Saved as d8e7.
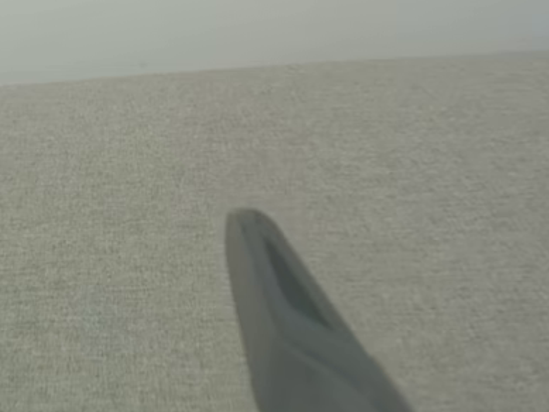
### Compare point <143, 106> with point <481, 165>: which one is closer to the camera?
point <481, 165>

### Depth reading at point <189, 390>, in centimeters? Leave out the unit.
22

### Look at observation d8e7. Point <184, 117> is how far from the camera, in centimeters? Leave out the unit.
37

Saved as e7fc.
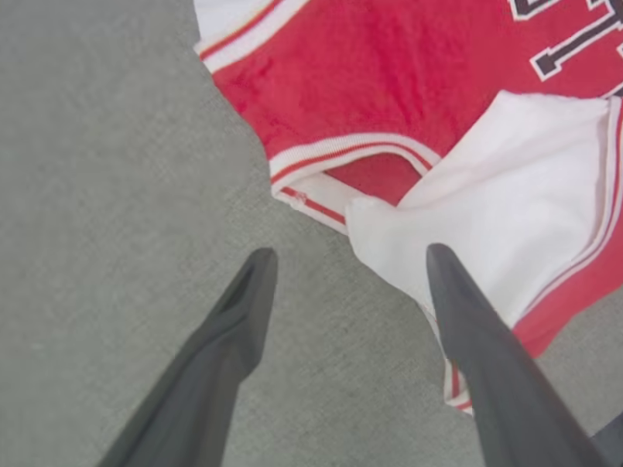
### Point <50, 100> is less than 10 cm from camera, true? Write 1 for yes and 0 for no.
0

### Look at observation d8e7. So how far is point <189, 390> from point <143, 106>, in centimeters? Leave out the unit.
21

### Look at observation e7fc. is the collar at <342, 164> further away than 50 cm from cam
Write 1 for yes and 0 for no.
0

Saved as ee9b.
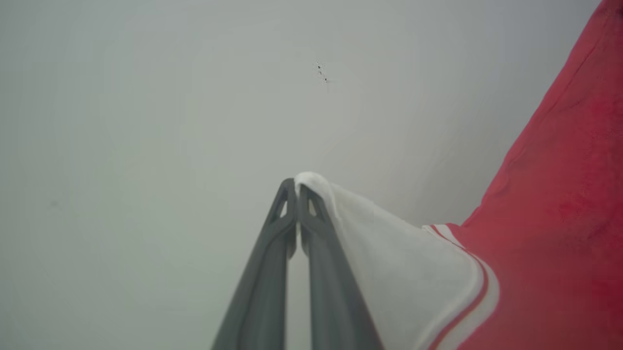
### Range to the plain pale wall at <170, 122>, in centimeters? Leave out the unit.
40

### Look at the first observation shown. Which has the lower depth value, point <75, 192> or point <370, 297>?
point <370, 297>

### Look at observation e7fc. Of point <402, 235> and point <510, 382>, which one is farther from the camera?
point <402, 235>

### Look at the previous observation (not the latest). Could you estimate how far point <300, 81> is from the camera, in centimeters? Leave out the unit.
20

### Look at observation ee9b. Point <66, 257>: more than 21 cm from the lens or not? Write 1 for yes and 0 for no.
1

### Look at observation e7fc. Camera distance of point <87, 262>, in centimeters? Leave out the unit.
23

